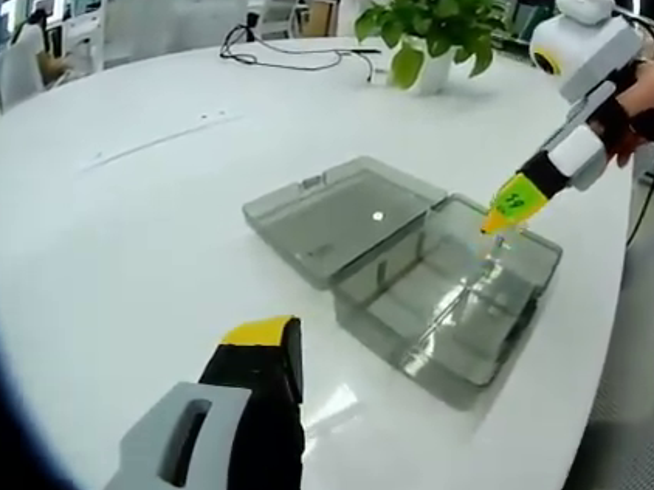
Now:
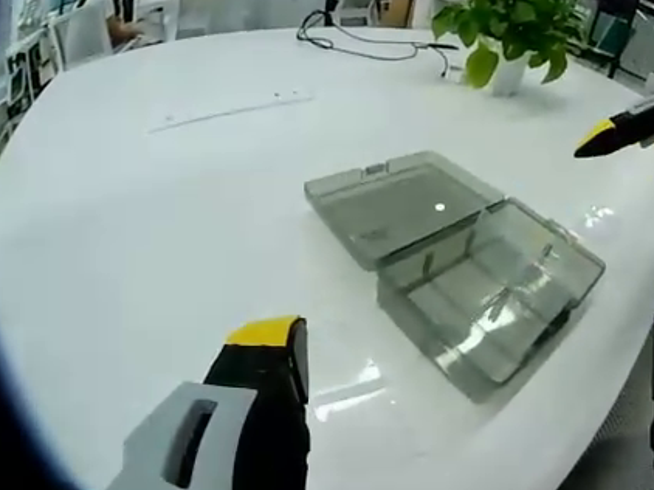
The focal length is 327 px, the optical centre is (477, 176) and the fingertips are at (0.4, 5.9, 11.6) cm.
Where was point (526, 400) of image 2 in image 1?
[509, 398]
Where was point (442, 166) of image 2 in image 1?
[379, 171]
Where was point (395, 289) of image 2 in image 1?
[353, 304]
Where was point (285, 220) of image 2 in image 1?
[228, 247]
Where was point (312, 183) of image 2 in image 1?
[250, 205]
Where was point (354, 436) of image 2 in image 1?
[337, 458]
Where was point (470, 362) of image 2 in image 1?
[444, 368]
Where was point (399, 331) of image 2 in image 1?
[364, 348]
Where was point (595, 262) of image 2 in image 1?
[551, 248]
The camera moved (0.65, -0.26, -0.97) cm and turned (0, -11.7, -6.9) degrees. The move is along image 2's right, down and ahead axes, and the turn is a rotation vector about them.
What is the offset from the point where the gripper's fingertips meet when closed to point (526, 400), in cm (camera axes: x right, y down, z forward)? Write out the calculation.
Match in image 1: (509, 398)
Lens distortion: too large to triangulate
Depth by eye ≈ 18.7 cm
Right of the camera ≈ 3.4 cm
Down from the camera ≈ 15.7 cm
From the fingertips = (right, down, depth) - fingertips = (3.4, 15.7, 18.7) - (0.4, 5.9, 11.6) = (3.0, 9.8, 7.1) cm
Between the fingers? no
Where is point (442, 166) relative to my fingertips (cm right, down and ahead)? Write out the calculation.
Match in image 1: (379, 171)
Lens distortion: small
Without the rotation = (379, 171) rotated by (0, 11.7, 6.9) degrees = (450, 164)
Parallax in x = 450 - 442 = 8 px, too small to triangulate
Depth by eye ≈ 36.3 cm
Right of the camera = (x - centre x) * depth / focal length = (442 - 477) * 36.3 / 327 = -3.9 cm
Down from the camera = (y - centre y) * depth / focal length = (166 - 176) * 36.3 / 327 = -1.1 cm
From the fingertips = (right, down, depth) - fingertips = (-3.9, -1.1, 36.3) - (0.4, 5.9, 11.6) = (-4.3, -7.0, 24.7) cm
Between the fingers? no
